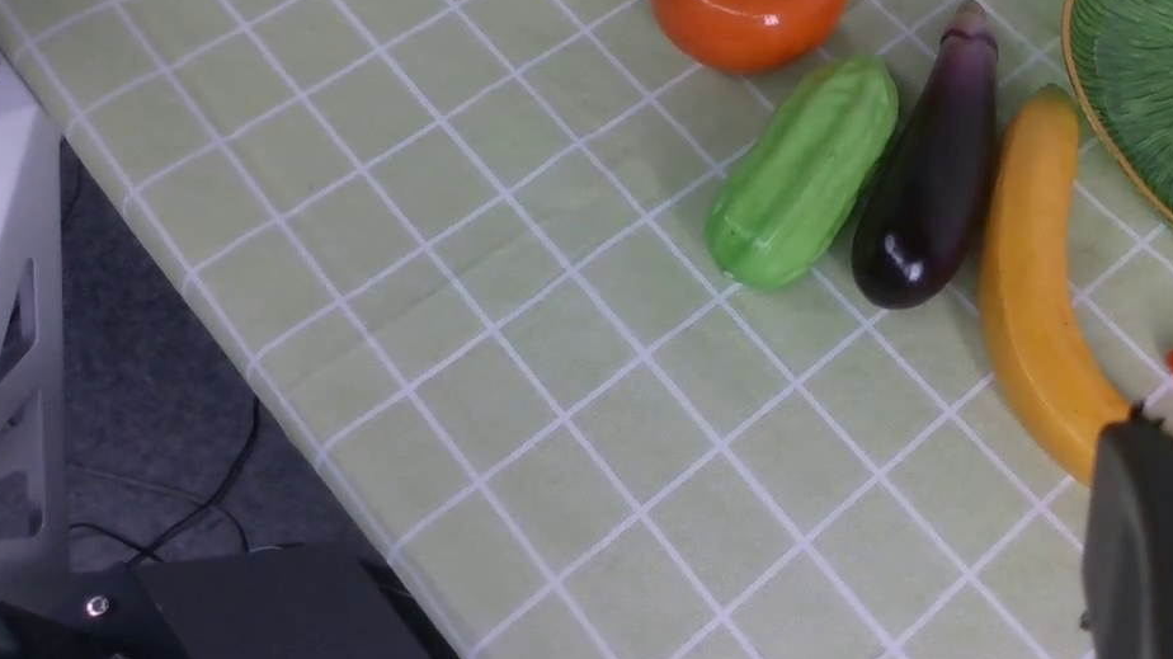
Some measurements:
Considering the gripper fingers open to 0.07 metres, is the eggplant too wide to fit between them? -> No
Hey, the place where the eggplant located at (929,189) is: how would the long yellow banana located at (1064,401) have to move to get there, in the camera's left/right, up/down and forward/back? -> Left 0.044 metres, up 0.080 metres and forward 0.033 metres
